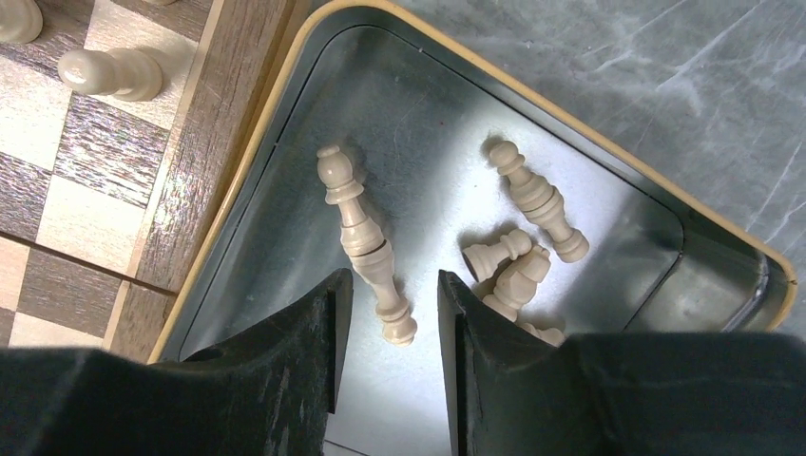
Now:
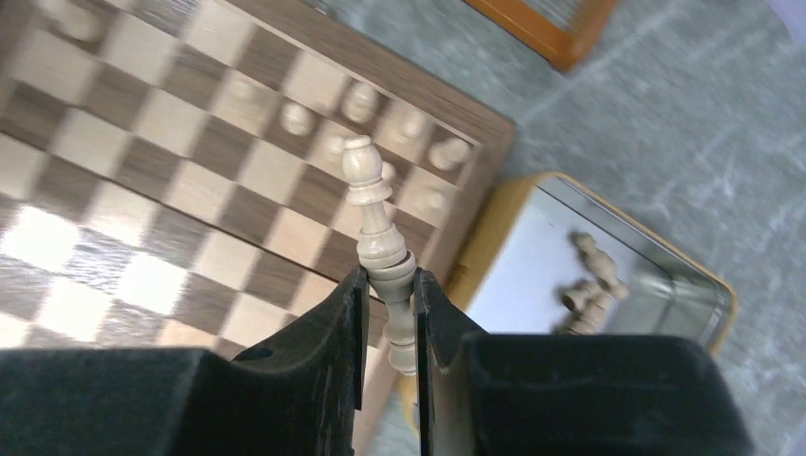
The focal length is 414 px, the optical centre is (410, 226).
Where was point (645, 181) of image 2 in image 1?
[659, 33]
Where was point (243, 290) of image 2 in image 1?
out of view
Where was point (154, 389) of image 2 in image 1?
on the gripper
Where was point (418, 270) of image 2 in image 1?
moved
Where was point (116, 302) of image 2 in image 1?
out of view
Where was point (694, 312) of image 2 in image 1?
[709, 292]
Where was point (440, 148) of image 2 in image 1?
out of view
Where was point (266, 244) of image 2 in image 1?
out of view
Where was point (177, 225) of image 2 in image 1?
out of view
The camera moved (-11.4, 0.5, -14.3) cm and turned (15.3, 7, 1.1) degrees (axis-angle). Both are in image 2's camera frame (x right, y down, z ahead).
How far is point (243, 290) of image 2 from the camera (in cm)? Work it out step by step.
Same point in image 1: out of view, so can't triangulate
Estimated depth: about 24.7 cm
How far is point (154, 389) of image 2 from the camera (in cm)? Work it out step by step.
Same point in image 1: it moves with the camera, so can't triangulate
Estimated depth: about 3.2 cm
